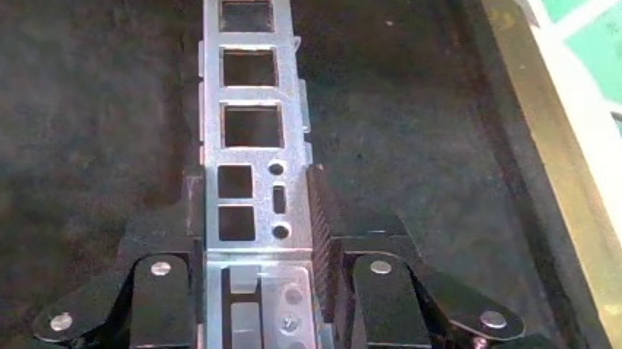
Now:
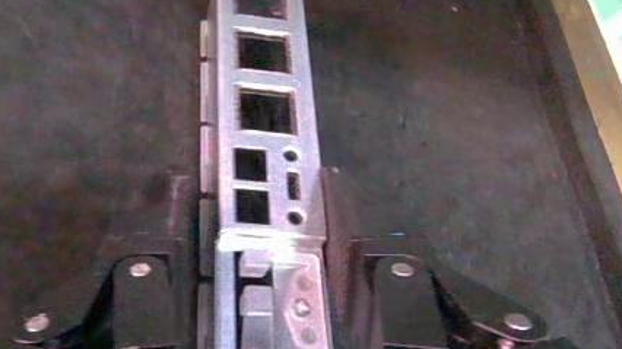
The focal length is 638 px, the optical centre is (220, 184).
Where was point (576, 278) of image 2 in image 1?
[511, 276]
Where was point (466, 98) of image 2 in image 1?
[401, 109]
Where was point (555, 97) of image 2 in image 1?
[489, 103]
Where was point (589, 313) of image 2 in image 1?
[524, 309]
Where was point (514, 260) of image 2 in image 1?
[450, 263]
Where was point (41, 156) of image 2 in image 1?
out of view
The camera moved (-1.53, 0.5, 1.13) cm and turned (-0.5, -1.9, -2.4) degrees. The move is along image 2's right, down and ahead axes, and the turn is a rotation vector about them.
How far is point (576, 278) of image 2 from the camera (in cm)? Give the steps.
In image 1: (511, 276)
Lens distortion: small
With the camera's turn undone = (511, 276) rotated by (0.5, 1.9, 2.4) degrees = (532, 284)
Disparity in x = 532 − 576 = -44 px
Pixels from centre = 532 − 220 = 312 px
Depth = (focal length × move right − pixels from centre × move ahead) ÷ disparity = (638 × (-1.53) − 312 × 1.13) ÷ (-44) = (-976.14 − 352.56) ÷ (-44) = -1328.7 ÷ (-44) = 30.2 cm
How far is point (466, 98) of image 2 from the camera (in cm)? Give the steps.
In image 1: (401, 109)
Lens distortion: small
With the camera's turn undone = (401, 109) rotated by (0.5, 1.9, 2.4) degrees = (427, 111)
Disparity in x = 427 − 466 = -39 px
Pixels from centre = 427 − 220 = 207 px
Depth = (focal length × move right − pixels from centre × move ahead) ÷ disparity = (638 × (-1.53) − 207 × 1.13) ÷ (-39) = (-976.14 − 233.91) ÷ (-39) = -1210.05 ÷ (-39) = 31.0 cm
